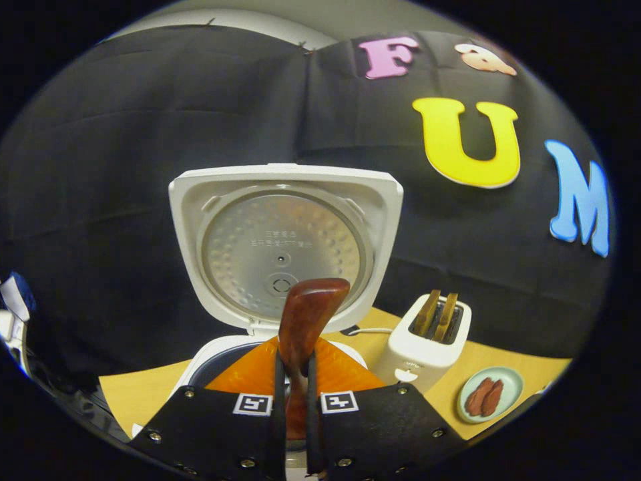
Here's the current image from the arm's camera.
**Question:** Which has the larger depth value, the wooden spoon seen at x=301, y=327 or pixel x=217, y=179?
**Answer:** pixel x=217, y=179

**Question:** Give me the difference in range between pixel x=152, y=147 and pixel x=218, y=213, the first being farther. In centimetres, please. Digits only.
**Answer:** 32.1

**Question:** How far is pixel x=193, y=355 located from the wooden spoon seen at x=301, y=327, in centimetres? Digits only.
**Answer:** 106.8

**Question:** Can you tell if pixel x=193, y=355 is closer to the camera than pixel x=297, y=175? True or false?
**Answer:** false

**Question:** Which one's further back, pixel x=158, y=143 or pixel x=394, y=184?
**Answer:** pixel x=158, y=143

